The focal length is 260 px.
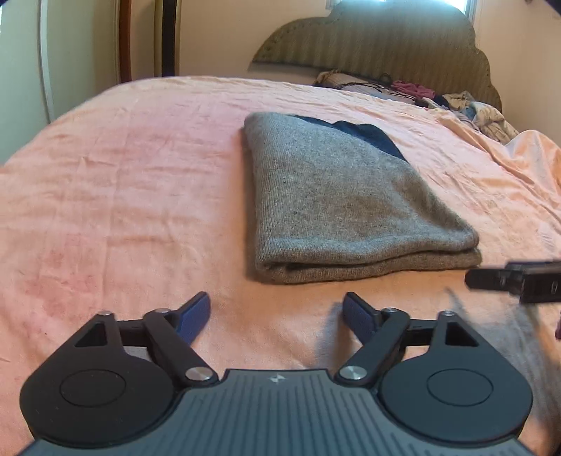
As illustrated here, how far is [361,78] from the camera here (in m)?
1.299

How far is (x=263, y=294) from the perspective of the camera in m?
0.162

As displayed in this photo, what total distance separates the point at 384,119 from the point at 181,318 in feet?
1.896

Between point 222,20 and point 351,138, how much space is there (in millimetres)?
1317

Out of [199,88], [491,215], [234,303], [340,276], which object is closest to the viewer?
[234,303]

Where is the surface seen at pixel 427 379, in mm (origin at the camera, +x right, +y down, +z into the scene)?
(39, 37, 52)

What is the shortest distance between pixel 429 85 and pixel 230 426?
1967 millimetres

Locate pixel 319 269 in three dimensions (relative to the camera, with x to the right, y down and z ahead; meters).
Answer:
(0.028, 0.024, 0.172)

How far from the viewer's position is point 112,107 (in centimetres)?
41.0

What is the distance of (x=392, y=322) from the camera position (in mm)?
88

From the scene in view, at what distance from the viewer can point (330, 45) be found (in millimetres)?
1174

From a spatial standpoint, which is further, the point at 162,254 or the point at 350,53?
the point at 350,53

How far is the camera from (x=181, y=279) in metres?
0.160

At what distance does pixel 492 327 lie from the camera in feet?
0.479

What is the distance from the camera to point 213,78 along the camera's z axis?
643mm

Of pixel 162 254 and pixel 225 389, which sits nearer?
pixel 225 389

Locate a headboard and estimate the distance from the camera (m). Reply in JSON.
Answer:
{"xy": [382, 46], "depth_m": 1.171}

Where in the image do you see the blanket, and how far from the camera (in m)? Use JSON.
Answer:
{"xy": [345, 199], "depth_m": 0.207}

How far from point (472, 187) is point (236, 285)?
0.389m
